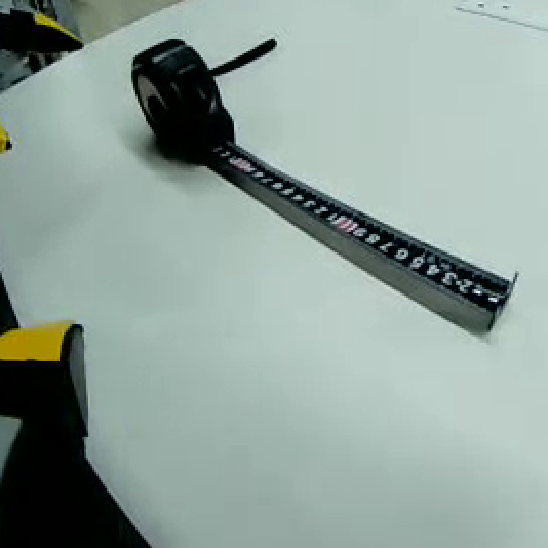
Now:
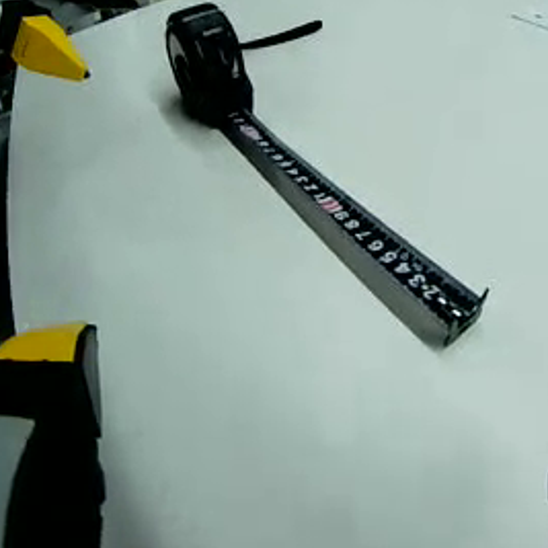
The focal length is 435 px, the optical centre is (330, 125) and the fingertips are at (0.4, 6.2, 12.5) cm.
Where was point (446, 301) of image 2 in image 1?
[482, 291]
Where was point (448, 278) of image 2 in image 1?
[477, 270]
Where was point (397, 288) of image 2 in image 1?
[431, 288]
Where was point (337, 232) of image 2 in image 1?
[360, 249]
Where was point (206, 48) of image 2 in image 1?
[182, 86]
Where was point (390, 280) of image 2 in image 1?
[424, 282]
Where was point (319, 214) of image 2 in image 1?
[336, 235]
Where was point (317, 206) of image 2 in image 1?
[332, 227]
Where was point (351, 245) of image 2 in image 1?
[378, 258]
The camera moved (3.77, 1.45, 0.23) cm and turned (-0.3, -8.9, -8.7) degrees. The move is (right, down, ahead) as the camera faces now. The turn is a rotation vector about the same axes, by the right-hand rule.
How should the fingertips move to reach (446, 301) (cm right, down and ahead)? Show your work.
Match in image 1: (482, 291)
Lens distortion: large, but it mostly cancels out here
Without the rotation = (482, 291) rotated by (0.3, 8.9, 8.7) degrees = (533, 327)
Shift in x = 533 - 446 = 87 px
Pixels from centre = 533 - 330 = 203 px
Depth = (focal length · move right - pixels from centre · move ahead) / shift = (435 · 3.77 - 203 · 0.23) / 87 = (1639.95 - 46.69) / 87 = 1593.26 / 87 = 18.3 cm
Right of the camera ≈ 5.3 cm
Down from the camera ≈ 8.1 cm
Offset = (right, down, depth) - fingertips = (5.3, 8.1, 18.3) - (0.4, 6.2, 12.5) = (4.9, 1.9, 5.8) cm
Would the fingertips close on that exact spot? no
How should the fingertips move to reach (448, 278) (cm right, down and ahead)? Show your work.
Match in image 1: (477, 270)
Lens distortion: large, but it mostly cancels out here
Without the rotation = (477, 270) rotated by (0.3, 8.9, 8.7) degrees = (531, 304)
Shift in x = 531 - 448 = 83 px
Pixels from centre = 531 - 330 = 201 px
Depth = (focal length · move right - pixels from centre · move ahead) / shift = (435 · 3.77 - 201 · 0.23) / 83 = (1639.95 - 46.23) / 83 = 1593.72 / 83 = 19.2 cm
Right of the camera ≈ 5.6 cm
Down from the camera ≈ 7.2 cm
Offset = (right, down, depth) - fingertips = (5.6, 7.2, 19.2) - (0.4, 6.2, 12.5) = (5.2, 1.0, 6.7) cm
Would the fingertips close on that exact spot? no
